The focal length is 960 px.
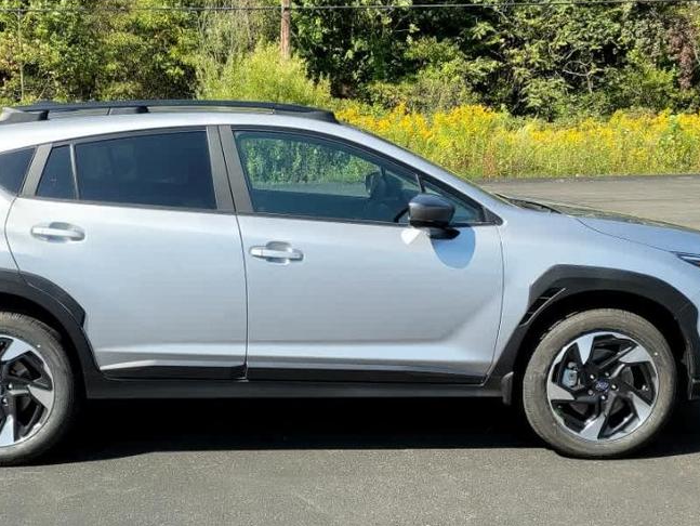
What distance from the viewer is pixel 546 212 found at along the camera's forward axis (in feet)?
16.2

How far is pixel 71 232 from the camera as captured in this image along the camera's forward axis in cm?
442

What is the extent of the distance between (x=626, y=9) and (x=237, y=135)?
3678 centimetres

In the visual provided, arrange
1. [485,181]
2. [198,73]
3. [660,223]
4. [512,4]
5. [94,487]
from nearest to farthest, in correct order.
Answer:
1. [94,487]
2. [660,223]
3. [485,181]
4. [198,73]
5. [512,4]

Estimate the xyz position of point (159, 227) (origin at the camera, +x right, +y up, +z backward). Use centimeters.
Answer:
(-89, 16, -446)

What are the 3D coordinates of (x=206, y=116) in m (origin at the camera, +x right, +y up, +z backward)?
(-0.72, 0.73, -4.75)

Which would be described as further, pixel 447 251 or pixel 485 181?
pixel 485 181

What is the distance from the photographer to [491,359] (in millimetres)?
4656

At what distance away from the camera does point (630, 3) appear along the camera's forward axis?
38.4 meters

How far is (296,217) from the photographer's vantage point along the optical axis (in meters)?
4.57

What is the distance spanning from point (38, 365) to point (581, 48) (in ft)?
121

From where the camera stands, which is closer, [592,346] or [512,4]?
[592,346]

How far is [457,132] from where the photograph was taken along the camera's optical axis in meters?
21.4

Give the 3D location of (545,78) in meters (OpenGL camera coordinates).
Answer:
(7.89, 7.45, -39.39)

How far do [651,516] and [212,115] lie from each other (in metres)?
2.73

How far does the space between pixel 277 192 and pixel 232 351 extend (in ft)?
2.68

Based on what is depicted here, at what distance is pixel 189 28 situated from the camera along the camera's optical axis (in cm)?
3710

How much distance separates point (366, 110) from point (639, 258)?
2729cm

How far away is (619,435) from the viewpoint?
4.71m

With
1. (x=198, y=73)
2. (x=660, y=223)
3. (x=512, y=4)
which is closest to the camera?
(x=660, y=223)

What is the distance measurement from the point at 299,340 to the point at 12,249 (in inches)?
55.2

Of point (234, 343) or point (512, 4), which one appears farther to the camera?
point (512, 4)

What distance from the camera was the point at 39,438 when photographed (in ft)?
14.7
